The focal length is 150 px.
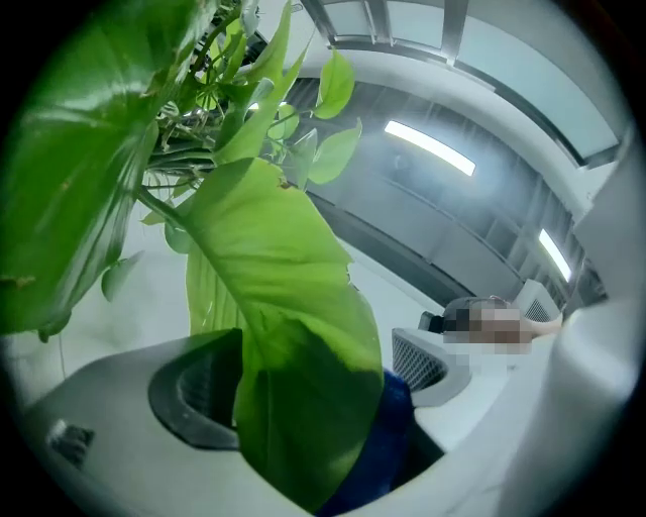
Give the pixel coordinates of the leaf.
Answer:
(293, 333)

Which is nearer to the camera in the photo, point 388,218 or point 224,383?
point 224,383

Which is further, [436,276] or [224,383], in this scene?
[436,276]

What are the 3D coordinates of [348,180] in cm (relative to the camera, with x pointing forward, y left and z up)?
(182.1, -35.1, 99.5)

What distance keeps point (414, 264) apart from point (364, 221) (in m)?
0.824

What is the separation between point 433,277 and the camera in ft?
5.428

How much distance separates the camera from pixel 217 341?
0.070m

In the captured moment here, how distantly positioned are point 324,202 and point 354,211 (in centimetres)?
47.8

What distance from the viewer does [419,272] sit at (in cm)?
172.0

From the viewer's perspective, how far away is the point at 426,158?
1.464m

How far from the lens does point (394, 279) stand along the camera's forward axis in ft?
4.471

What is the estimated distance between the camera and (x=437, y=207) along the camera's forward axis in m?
1.454

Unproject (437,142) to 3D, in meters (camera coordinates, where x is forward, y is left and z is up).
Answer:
(1.319, -1.411, 1.395)

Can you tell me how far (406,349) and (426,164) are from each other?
7.298 ft

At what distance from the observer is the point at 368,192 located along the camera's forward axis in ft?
5.745

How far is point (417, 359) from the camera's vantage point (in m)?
0.074

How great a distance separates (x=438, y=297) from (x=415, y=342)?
2194 mm

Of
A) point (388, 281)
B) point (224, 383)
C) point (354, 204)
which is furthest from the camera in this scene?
point (354, 204)
